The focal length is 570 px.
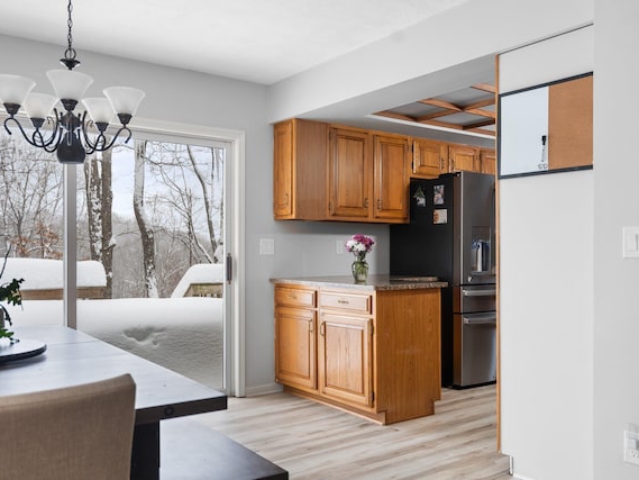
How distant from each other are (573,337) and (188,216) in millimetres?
2828

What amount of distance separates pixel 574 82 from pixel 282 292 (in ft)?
8.75

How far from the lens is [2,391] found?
5.17ft

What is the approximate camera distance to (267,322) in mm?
4561

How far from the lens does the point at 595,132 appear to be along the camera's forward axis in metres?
2.37

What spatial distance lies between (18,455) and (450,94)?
150 inches

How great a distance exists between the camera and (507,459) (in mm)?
3056

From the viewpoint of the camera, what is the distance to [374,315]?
367 centimetres

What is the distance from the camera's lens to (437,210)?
475 centimetres

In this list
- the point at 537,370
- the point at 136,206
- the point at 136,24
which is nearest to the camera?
the point at 537,370

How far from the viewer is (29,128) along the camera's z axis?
375cm

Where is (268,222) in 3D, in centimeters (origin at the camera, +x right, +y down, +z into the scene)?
(-40, -14, 458)

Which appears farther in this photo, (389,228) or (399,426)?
(389,228)

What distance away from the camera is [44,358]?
2062 millimetres

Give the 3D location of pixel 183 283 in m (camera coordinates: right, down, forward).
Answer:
(-1.01, 0.33, 4.28)

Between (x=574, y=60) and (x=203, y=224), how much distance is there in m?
2.81

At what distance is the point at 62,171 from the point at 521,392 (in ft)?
10.2

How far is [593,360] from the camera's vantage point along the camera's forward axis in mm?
2403

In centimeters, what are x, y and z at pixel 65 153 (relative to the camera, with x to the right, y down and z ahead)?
(-107, -36, 243)

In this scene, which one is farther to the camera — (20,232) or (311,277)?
(311,277)

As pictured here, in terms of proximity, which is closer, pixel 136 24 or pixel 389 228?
pixel 136 24

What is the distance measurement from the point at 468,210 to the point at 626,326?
2429mm

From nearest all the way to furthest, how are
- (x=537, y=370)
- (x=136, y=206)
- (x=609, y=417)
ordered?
1. (x=609, y=417)
2. (x=537, y=370)
3. (x=136, y=206)
